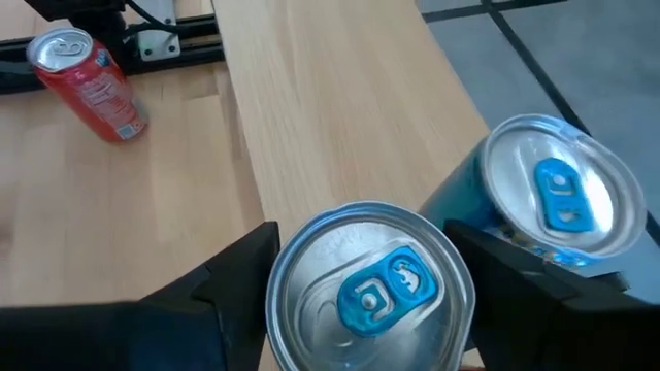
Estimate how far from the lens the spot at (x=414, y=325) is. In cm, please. 7.5 centimetres
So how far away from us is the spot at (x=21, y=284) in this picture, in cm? 33.5 centimetres
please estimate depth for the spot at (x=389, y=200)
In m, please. 0.241 metres
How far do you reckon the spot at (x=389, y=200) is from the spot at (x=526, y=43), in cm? 193.4 centimetres
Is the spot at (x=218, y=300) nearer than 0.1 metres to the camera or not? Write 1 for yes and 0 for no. 1
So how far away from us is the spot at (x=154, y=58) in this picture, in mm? 445 millimetres
